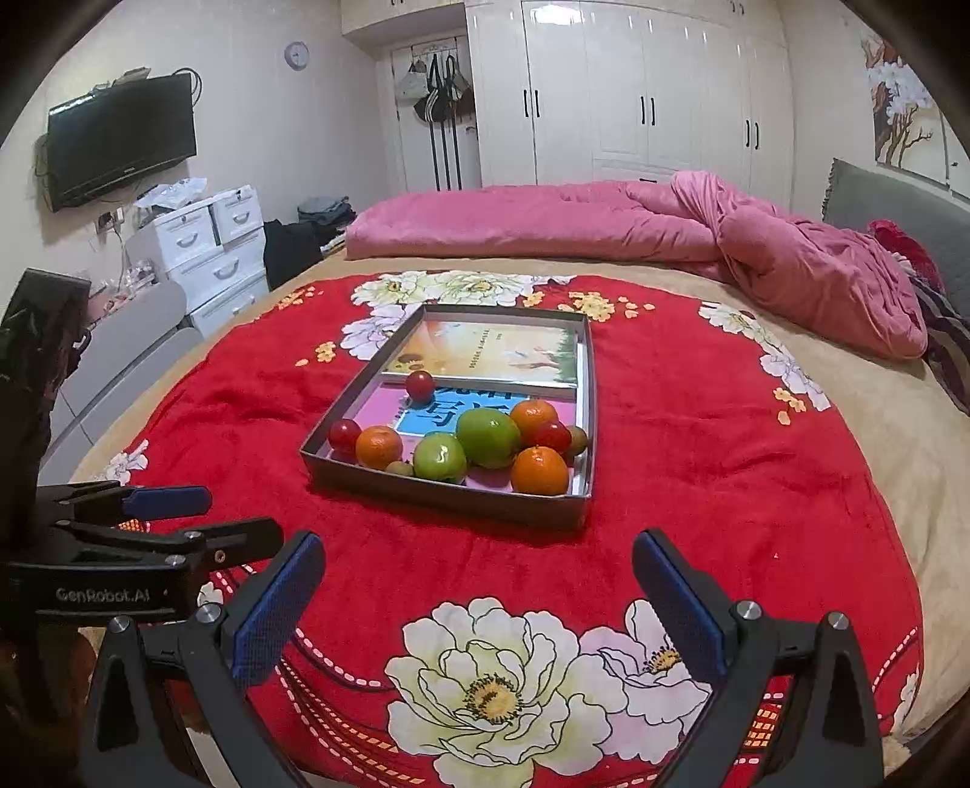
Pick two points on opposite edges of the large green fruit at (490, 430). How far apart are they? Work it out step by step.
True span ≈ 4.3 cm
Opposite edges: (473, 463), (501, 412)
Span in the image = √((501 − 473)² + (463 − 412)²) = 58 px
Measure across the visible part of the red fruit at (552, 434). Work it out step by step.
True span ≈ 3.0 cm
Opposite edges: (535, 428), (572, 441)
Span in the image = √((572 − 535)² + (441 − 428)²) = 39 px
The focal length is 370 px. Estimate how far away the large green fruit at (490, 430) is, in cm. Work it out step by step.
Distance = focal length × true span ÷ span in the image = 370 × 4.3 ÷ 58 = 27.4 cm
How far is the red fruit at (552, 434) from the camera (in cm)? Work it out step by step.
Distance = focal length × true span ÷ span in the image = 370 × 3.0 ÷ 39 = 28.5 cm
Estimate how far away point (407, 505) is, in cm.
27.0
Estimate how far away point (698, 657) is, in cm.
6.1
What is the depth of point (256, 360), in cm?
44.9
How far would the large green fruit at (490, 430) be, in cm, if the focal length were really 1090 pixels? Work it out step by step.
Distance = focal length × true span ÷ span in the image = 1090 × 4.3 ÷ 58 = 80.8 cm
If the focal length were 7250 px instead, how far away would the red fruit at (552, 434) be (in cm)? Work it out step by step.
Distance = focal length × true span ÷ span in the image = 7250 × 3.0 ÷ 39 = 557.7 cm
